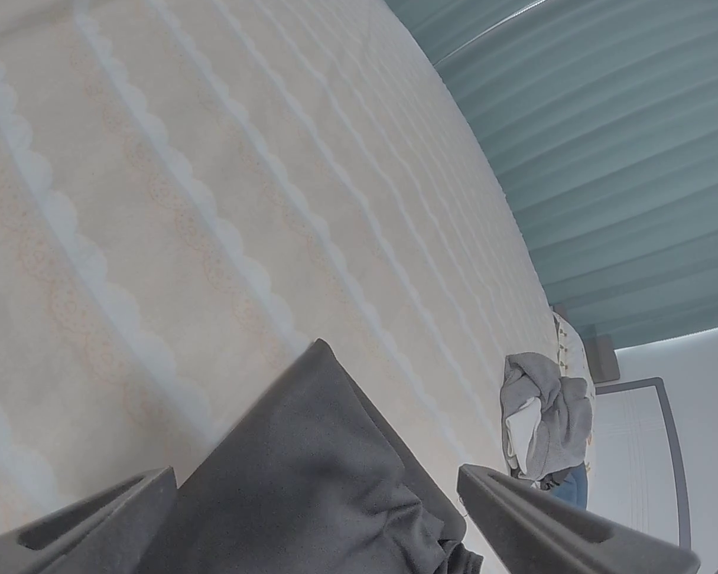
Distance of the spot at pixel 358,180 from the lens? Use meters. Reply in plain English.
The depth is 0.308 meters.

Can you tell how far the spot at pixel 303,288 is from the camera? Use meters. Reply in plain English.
I'd say 0.209 meters.

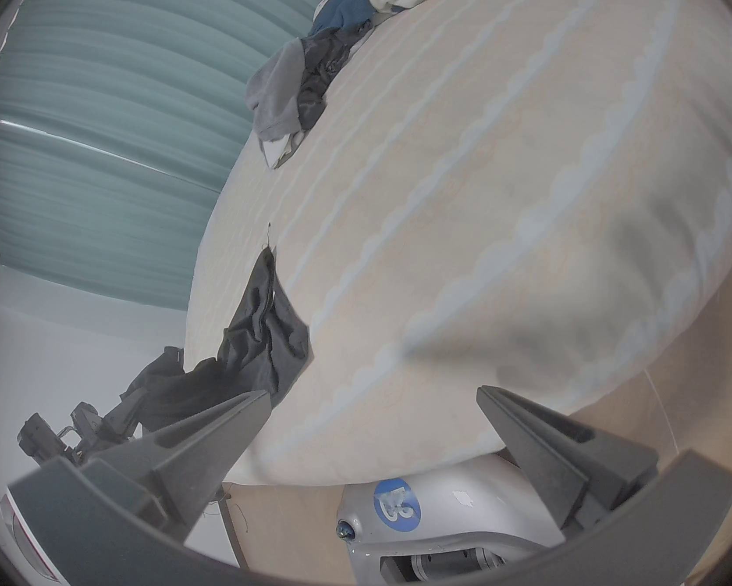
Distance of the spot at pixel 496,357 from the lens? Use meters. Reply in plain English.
The depth is 0.102 meters.

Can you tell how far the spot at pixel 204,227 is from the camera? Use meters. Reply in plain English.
I'd say 1.631 meters.

